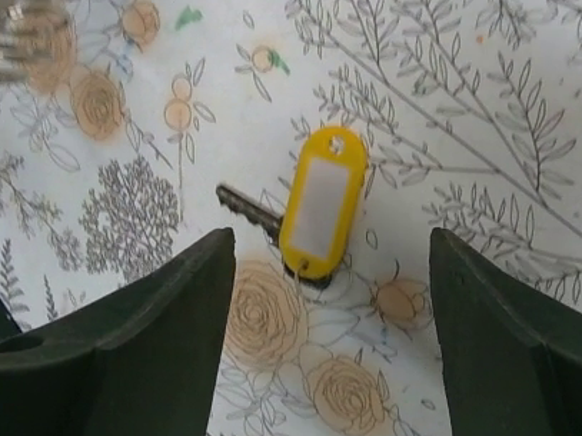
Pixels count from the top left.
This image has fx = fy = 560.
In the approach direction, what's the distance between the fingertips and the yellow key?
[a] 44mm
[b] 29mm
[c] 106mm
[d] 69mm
b
